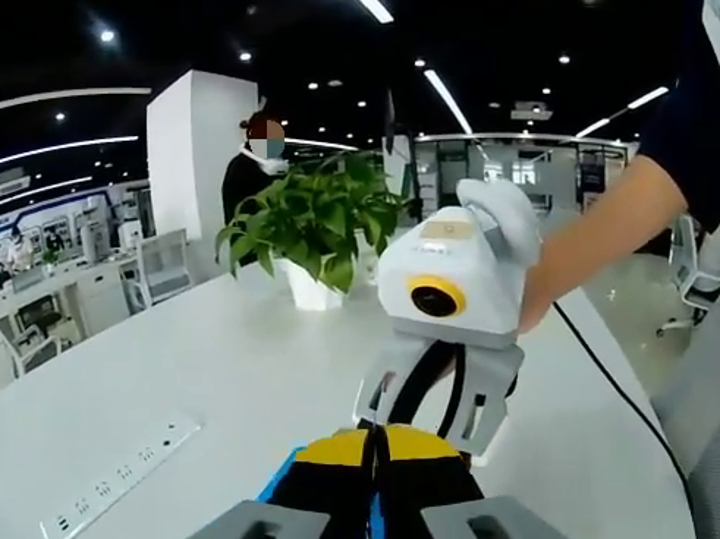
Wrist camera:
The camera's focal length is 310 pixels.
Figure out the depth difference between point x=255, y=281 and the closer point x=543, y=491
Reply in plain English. The gap is 0.784m.
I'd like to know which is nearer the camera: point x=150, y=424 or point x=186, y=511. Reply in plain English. Point x=186, y=511 is in front.
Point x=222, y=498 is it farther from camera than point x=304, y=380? No
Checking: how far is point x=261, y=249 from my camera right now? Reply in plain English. Estimated at 0.607m.
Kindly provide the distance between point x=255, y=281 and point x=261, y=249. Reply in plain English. The distance is about 0.402m.
